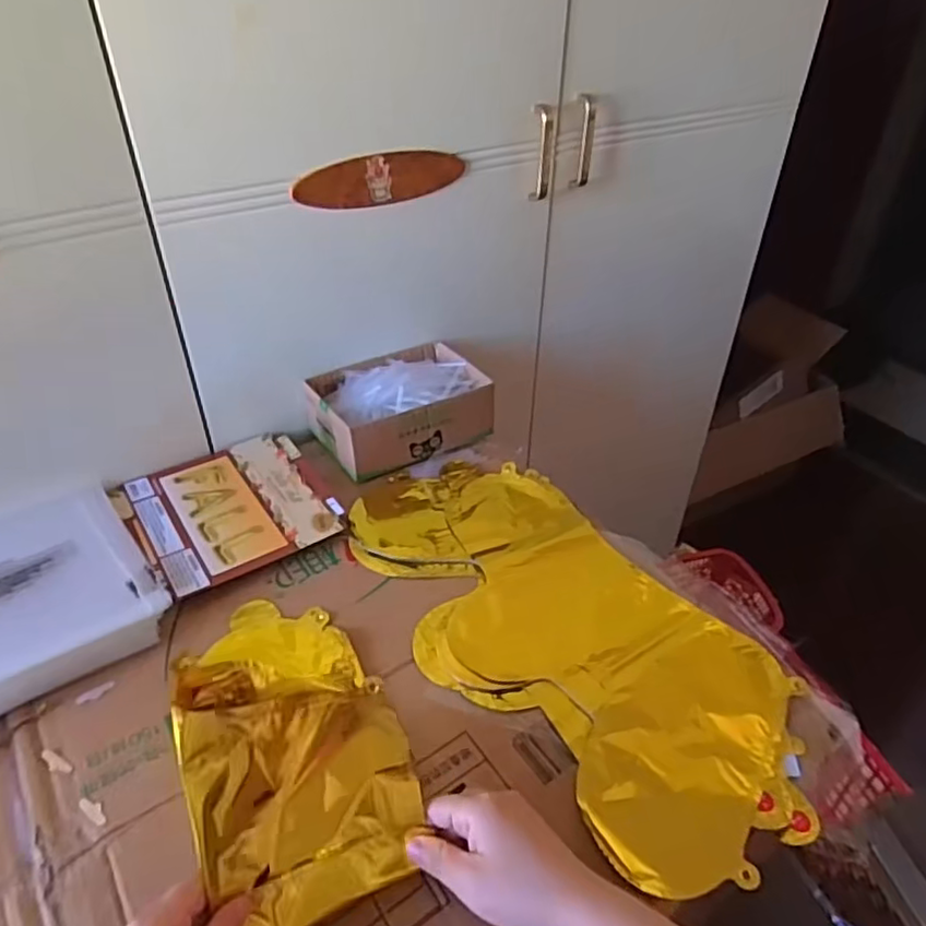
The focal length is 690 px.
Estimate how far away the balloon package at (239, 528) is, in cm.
68.9
